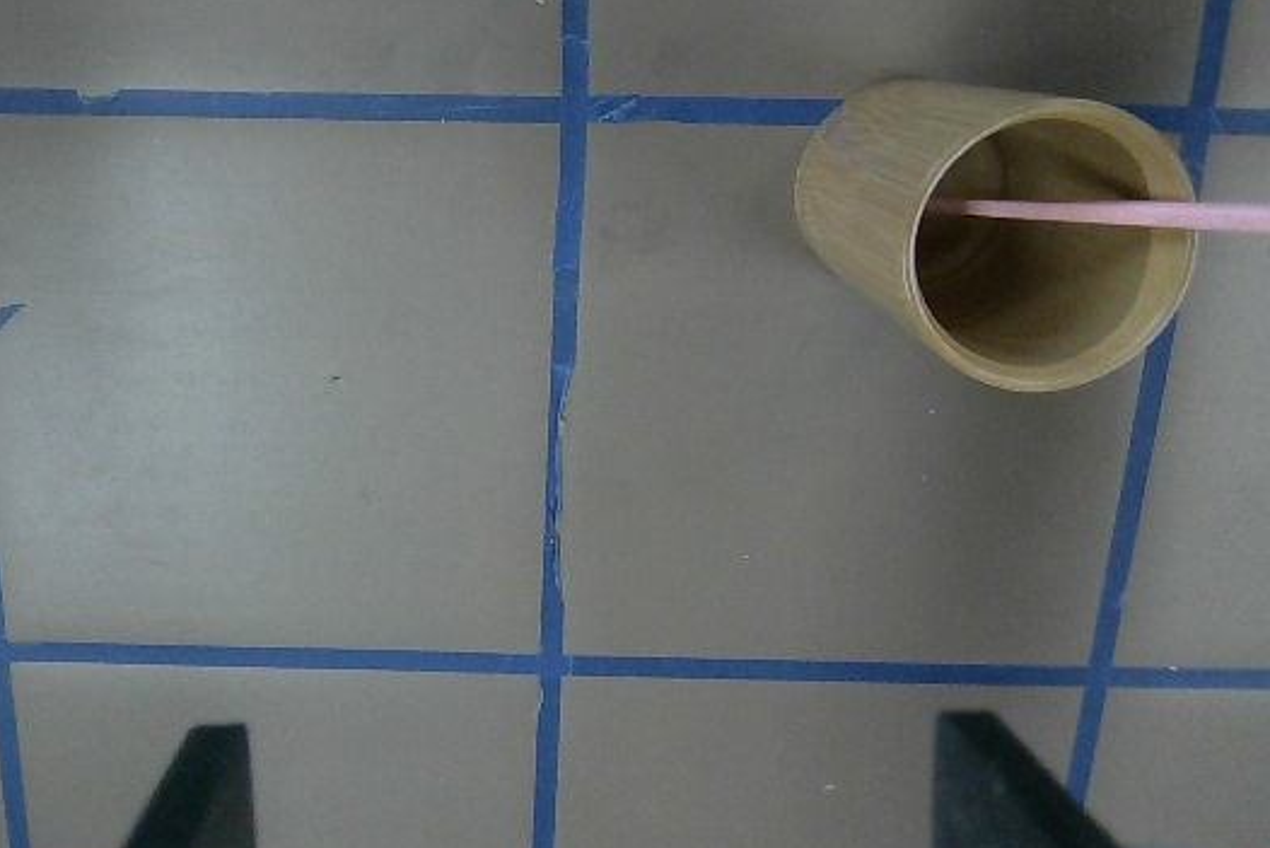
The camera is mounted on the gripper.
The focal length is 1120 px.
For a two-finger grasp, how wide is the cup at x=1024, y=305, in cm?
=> About 8.0 centimetres, judging by the image.
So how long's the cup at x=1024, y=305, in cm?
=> About 13.6 centimetres.
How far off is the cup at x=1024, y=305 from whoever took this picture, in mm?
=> The camera is 369 millimetres from the cup at x=1024, y=305.
